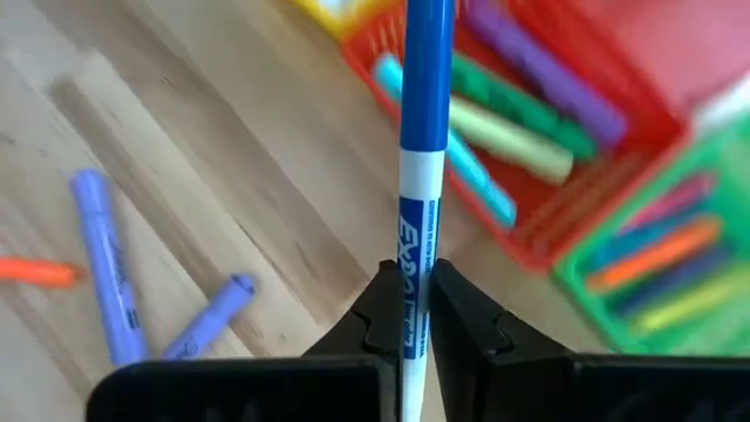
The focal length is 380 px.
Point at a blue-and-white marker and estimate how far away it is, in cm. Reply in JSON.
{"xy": [417, 101], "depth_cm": 8.5}
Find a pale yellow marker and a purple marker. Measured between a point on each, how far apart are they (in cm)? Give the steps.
Pale yellow marker: pixel (513, 144), depth ≈ 22.5 cm
Purple marker: pixel (236, 293), depth ≈ 22.4 cm
Offset across the image ≈ 18.7 cm
Depth offset = 22.5 − 22.4 = 0.1 cm
Total distance = √(offset across the image² + depth offset²) = √(18.7² + 0.1²) = 18.7 cm
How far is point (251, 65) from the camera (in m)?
0.246
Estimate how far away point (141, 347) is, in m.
0.225
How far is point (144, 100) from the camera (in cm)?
24.4
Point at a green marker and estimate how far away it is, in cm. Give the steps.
Position in the image: (475, 82)
Edges: (514, 122), (529, 96)
Apparent size = √((529 − 514)² + (122 − 96)²) = 30 px
Real size ≈ 1.7 cm
Distance from the camera = focal length × real size ÷ apparent size = 380 × 1.7 ÷ 30 = 21.5 cm
